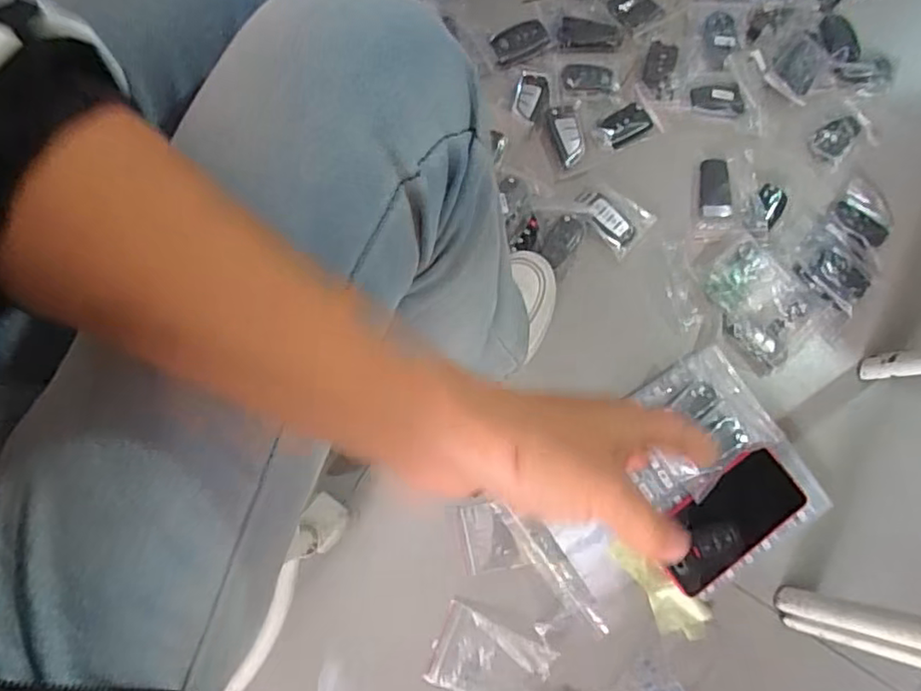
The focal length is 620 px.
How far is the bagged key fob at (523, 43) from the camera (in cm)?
74.6
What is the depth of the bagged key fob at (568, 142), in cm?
72.2
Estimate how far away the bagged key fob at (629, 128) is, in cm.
72.5
